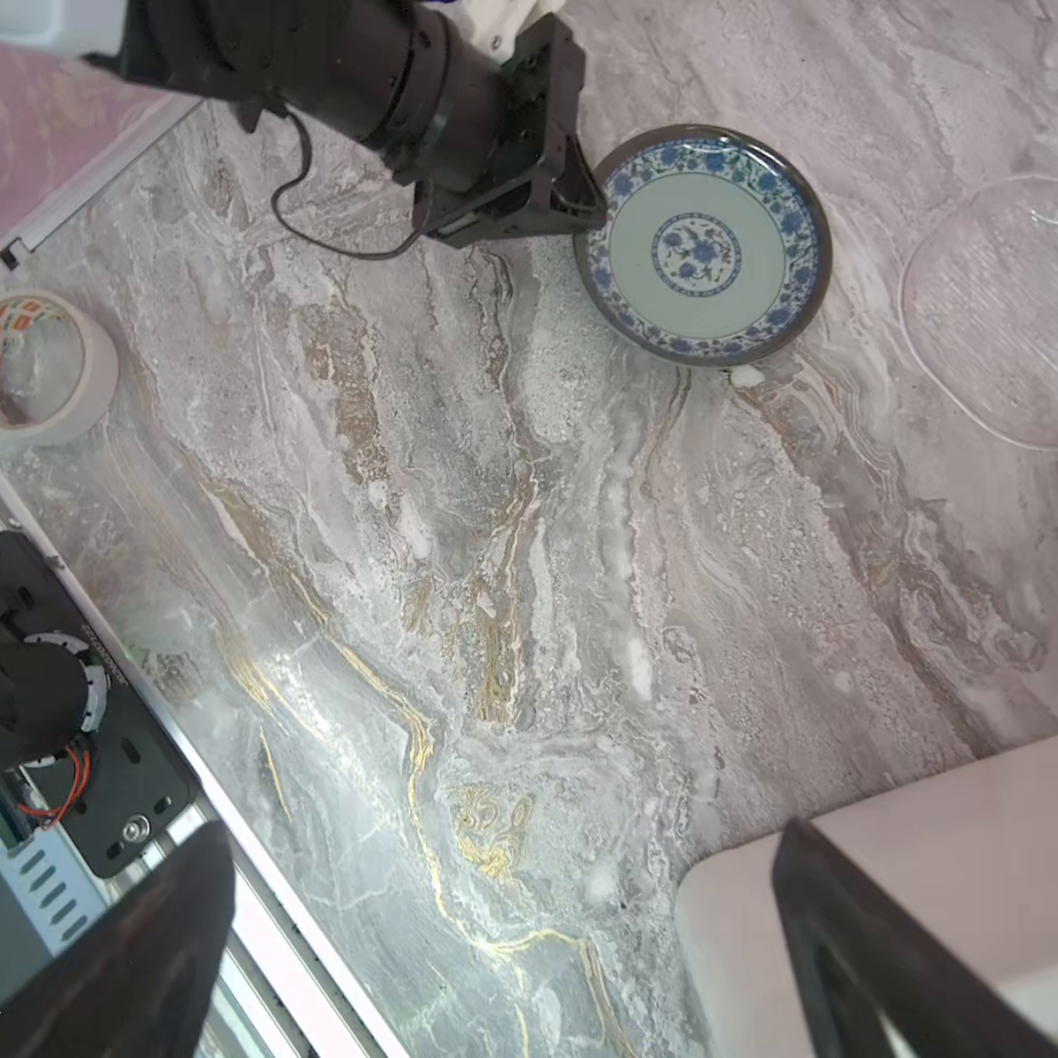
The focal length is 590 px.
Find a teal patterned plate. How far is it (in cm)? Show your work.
Pixel: (704, 270)
Edge pixels: (669, 359), (742, 136)
Size in the image = sqrt((742 - 669)**2 + (359 - 136)**2) = 235 px
True size ~ 13.3 cm
Distance = focal length * true size / size in the image = 590 * 13.3 / 235 = 33.4 cm
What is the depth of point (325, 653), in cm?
35.6
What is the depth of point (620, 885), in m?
0.330
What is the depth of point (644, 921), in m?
0.327
